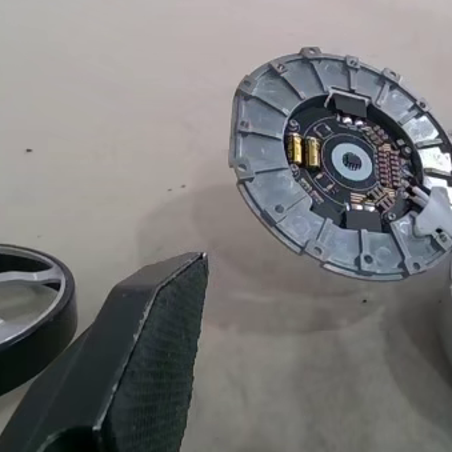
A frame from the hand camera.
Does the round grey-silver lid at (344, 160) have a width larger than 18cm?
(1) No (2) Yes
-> 1
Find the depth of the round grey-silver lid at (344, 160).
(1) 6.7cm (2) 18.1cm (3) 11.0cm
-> 2
